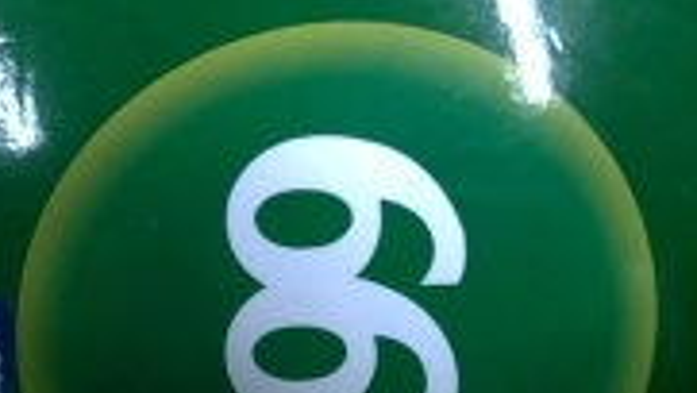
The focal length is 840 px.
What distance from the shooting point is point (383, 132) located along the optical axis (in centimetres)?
7.1

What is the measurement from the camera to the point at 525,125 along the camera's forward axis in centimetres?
7.2

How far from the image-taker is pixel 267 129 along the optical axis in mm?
70

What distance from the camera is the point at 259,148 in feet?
0.23

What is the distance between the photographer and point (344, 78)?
6.9 cm

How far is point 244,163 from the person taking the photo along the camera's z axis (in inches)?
2.76

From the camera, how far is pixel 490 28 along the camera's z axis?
70mm
